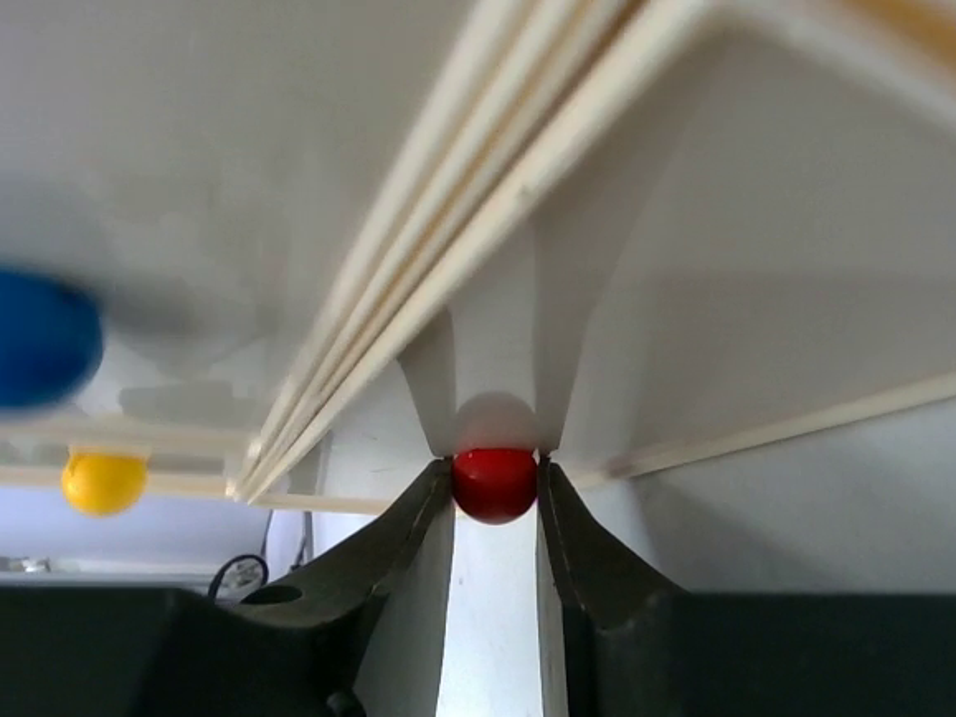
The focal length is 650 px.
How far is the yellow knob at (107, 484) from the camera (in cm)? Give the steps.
Real span ≈ 2.1 cm
Opposite edges: (60, 480), (143, 488)
Span in the image = √((143 − 60)² + (488 − 480)²) = 83 px
Depth = focal length × real span ÷ span in the image = 650 × 2.1 ÷ 83 = 16.4 cm
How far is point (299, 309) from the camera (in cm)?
8.7
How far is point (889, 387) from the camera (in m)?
0.097
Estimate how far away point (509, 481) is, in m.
0.136
